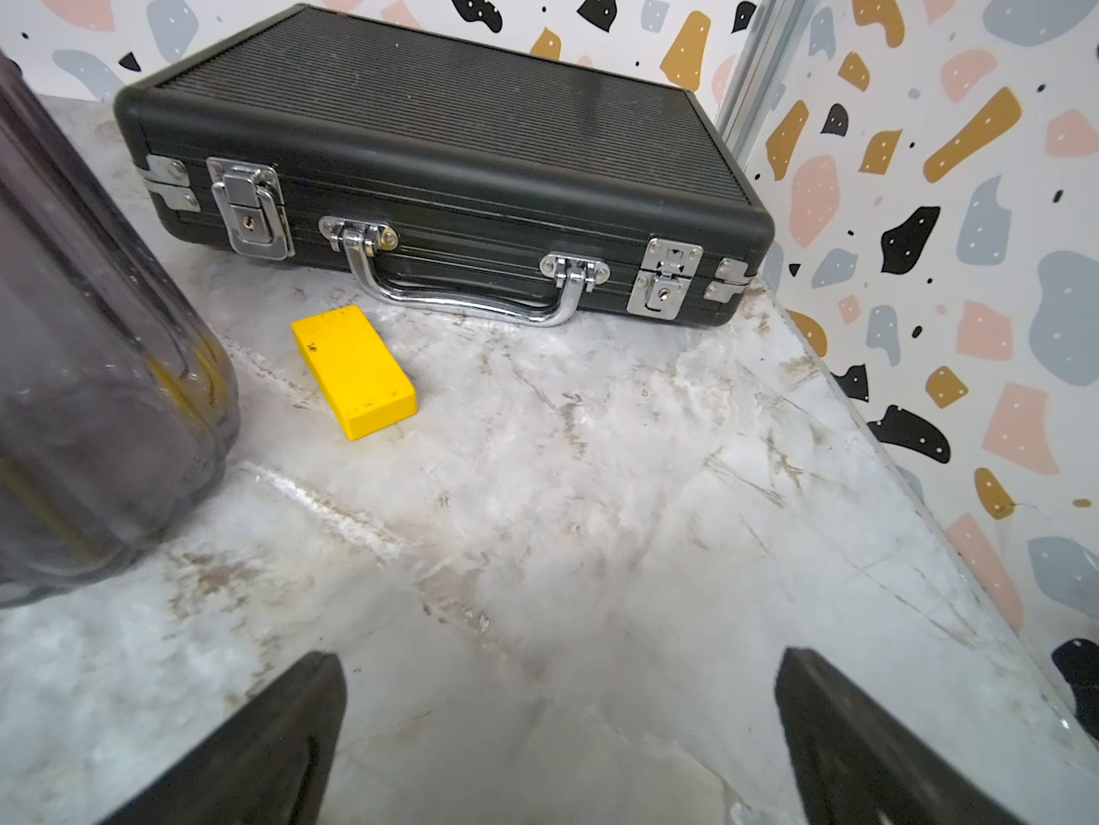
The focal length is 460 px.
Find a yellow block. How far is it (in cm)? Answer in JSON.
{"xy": [369, 390], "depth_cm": 18.8}
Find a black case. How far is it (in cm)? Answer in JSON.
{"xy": [515, 159], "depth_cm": 21.2}
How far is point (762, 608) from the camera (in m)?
0.18
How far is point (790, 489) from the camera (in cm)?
21.9
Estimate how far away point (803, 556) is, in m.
0.20
